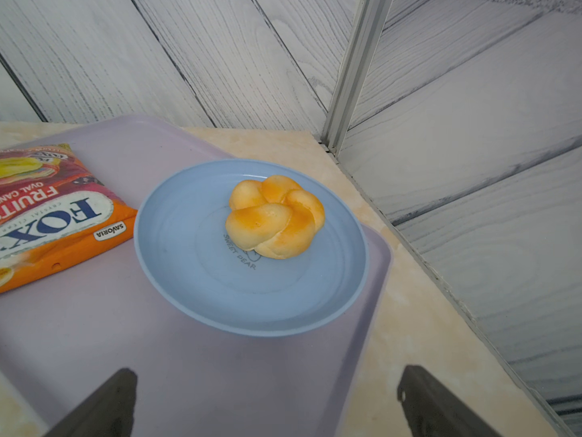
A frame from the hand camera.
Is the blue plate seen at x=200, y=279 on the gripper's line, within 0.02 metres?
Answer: no
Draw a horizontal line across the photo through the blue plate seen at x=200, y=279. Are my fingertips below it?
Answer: Yes.
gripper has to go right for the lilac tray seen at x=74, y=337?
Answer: no
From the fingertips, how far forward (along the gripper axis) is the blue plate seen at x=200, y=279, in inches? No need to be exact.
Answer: About 4 inches along the axis.
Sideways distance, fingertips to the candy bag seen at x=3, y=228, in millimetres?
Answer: Should be 174 millimetres to the left.
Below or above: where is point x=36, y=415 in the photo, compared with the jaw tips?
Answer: Point x=36, y=415 appears below the jaw tips in the photo.
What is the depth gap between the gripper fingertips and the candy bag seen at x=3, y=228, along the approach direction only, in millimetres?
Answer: Roughly 90 millimetres ahead of the tips.
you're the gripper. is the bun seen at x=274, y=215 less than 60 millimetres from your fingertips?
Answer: no
